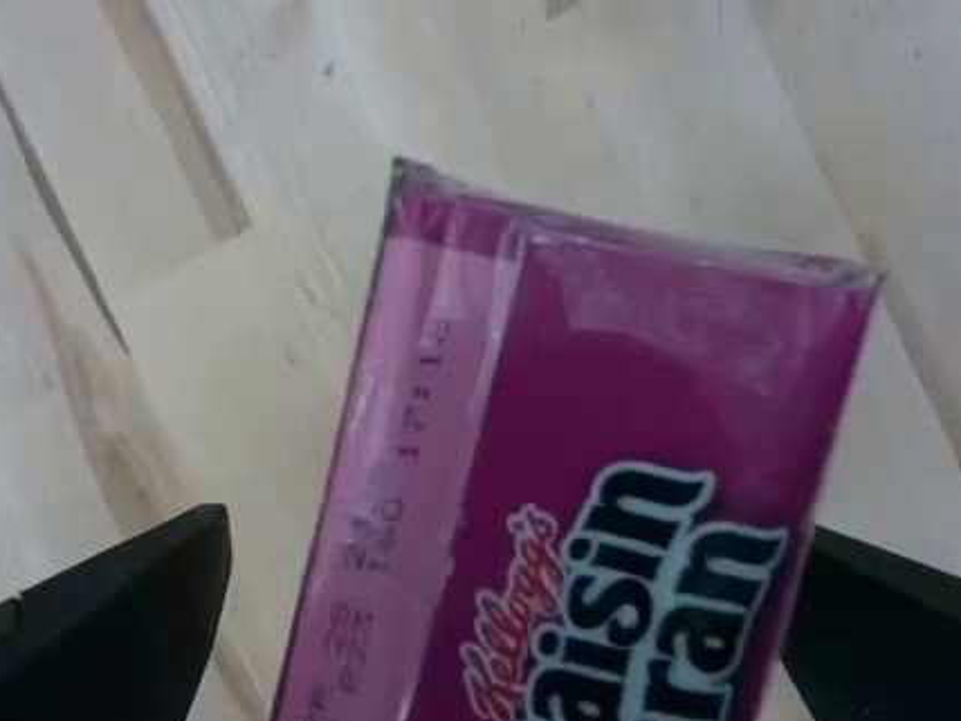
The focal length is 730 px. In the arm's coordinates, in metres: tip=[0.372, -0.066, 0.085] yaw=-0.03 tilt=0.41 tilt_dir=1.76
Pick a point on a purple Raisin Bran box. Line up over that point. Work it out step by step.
Purple Raisin Bran box: pixel (602, 373)
Where the gripper would land: (493, 537)
Error right in the image ≈ 0.009 m
Error up in the image ≈ 0.019 m
Image right, in the arm's axes = (cos(yaw), sin(yaw)) = (cos(-0.03), sin(-0.03)) = (1.000, -0.030)
Image up, in the arm's axes = (-sin(yaw), cos(yaw)) = (0.030, 1.000)
Move = error right · image right + error up · image up = 0.009 · (1.000, -0.030) + 0.019 · (0.030, 1.000) = (0.010, 0.019) m
Target = tip + move = (0.372, -0.066) + (0.010, 0.019) = (0.382, -0.047) m
Length of the move = √(0.010² + 0.019²) = 0.021 m
Lined up before moving (within 0.02 m)? 0.021 ≥ 0.02, so no
